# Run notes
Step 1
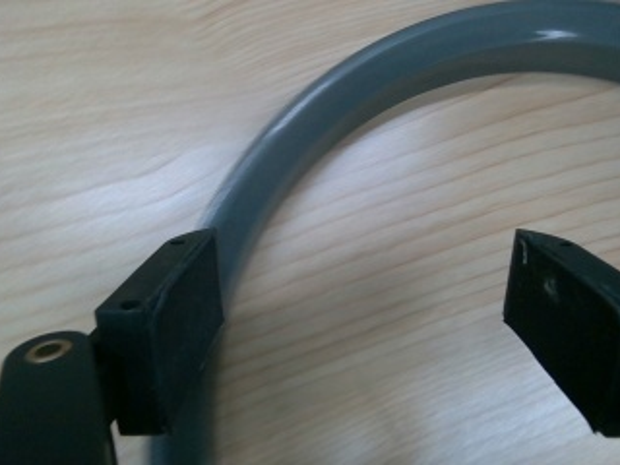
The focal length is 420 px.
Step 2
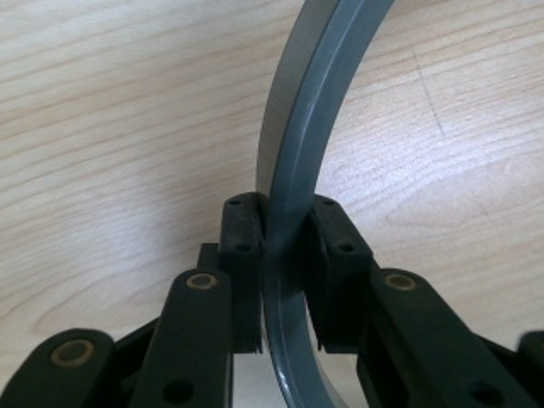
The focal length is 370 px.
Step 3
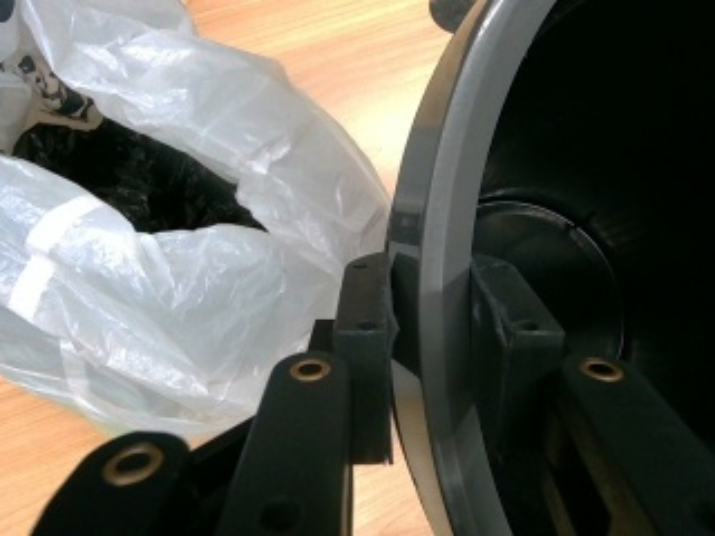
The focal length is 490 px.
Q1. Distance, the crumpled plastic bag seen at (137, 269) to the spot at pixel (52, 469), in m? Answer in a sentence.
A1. It comes to 0.281 meters.

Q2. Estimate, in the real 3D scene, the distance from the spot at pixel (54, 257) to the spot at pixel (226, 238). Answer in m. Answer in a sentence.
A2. That's roughly 0.058 meters.

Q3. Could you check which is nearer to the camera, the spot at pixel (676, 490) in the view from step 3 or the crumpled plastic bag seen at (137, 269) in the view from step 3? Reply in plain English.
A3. The spot at pixel (676, 490) in the view from step 3, it seems.

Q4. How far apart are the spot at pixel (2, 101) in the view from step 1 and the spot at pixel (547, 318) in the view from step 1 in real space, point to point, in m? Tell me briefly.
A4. Looks like 0.166 meters.

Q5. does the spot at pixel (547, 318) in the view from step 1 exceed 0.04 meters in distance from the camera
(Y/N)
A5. Y

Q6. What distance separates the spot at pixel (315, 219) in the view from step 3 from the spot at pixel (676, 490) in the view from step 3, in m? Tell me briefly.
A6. Approximately 0.144 meters.

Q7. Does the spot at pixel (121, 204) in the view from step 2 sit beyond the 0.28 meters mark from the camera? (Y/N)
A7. N

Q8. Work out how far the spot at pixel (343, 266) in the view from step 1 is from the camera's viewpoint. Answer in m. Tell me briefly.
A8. About 0.130 meters from the camera.

